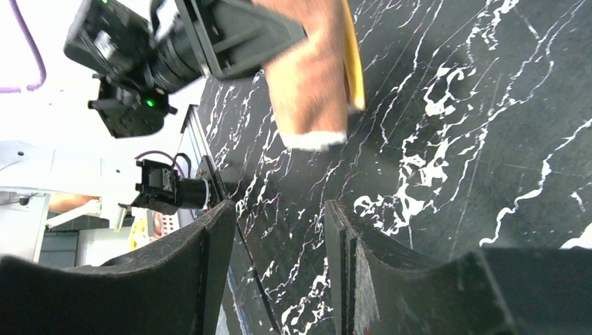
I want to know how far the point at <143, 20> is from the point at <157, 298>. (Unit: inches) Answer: 12.1
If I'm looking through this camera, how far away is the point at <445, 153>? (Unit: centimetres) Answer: 23.4
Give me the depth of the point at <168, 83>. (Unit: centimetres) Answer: 32.3
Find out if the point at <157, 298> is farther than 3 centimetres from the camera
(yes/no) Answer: yes
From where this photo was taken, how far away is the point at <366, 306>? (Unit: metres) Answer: 0.075
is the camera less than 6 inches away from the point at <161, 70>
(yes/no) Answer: no
